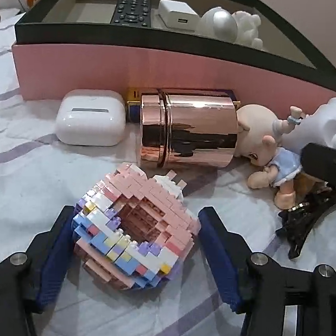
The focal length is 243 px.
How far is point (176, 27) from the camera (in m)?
0.27
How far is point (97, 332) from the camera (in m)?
0.08
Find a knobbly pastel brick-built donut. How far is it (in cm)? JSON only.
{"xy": [135, 225], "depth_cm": 11.1}
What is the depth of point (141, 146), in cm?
12.0
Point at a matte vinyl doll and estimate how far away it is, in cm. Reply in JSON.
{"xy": [267, 149], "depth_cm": 13.5}
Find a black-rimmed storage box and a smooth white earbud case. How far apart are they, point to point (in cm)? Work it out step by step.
Black-rimmed storage box: pixel (174, 74), depth ≈ 15.6 cm
Smooth white earbud case: pixel (90, 123), depth ≈ 13.5 cm
Difference across the image ≈ 6.2 cm
Depth difference = 15.6 − 13.5 = 2.1 cm
Total distance = √(difference across the image² + depth difference²) = √(6.2² + 2.1²) = 6.5 cm
